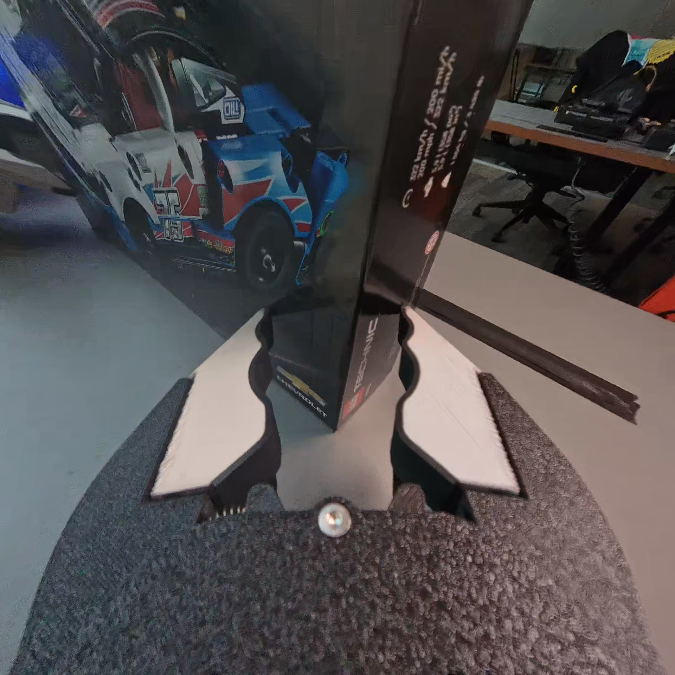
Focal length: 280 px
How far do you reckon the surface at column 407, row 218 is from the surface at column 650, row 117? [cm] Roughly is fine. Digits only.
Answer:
241
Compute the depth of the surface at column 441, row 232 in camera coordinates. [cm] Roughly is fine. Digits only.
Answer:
14
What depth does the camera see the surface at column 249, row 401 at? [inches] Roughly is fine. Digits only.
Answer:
3
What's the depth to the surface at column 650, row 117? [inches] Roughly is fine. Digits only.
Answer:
59
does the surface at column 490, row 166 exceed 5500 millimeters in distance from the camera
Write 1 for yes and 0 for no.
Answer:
0
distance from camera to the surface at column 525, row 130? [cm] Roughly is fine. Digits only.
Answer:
113
